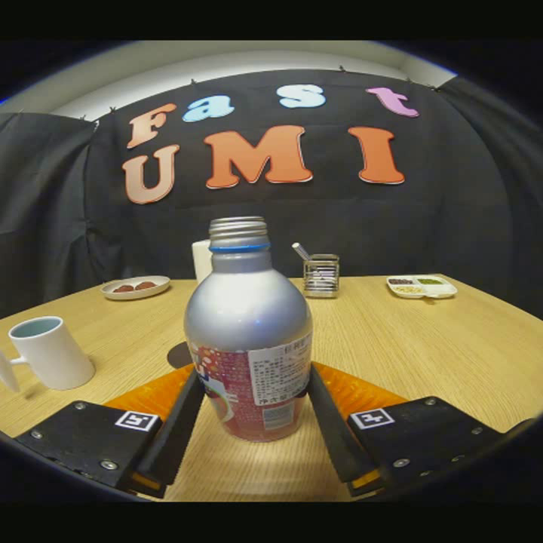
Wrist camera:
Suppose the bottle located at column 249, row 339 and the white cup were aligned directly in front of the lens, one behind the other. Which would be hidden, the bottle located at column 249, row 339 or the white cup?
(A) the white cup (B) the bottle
A
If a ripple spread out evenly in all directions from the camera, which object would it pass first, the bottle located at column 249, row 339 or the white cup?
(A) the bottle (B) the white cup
A
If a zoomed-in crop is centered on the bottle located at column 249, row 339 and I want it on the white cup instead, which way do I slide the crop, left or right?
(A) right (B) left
B
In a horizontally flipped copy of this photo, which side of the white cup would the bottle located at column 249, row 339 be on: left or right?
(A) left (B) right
A
